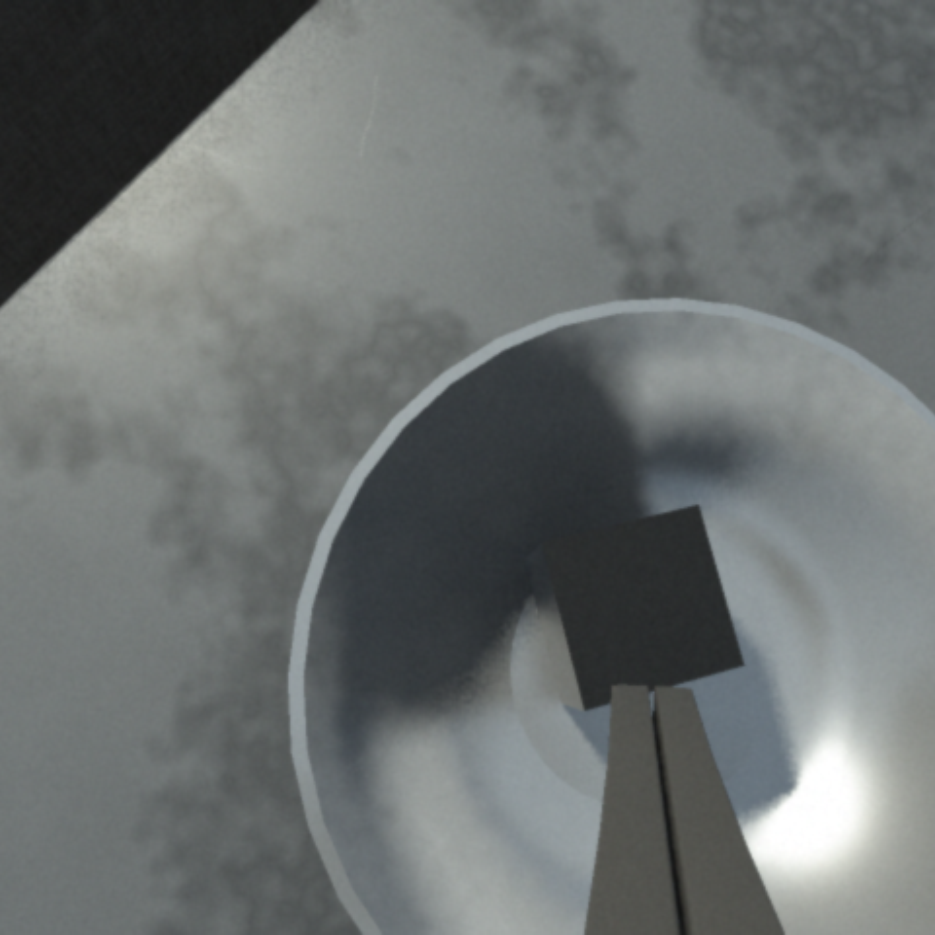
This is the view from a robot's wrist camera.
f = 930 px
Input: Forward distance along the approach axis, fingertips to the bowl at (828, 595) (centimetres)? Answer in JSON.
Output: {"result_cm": 11.8}
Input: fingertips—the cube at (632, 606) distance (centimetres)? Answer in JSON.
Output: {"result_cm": 7.8}
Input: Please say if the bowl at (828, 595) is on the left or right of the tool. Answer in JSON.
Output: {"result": "right"}
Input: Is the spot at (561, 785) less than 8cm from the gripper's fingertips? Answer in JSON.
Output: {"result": false}
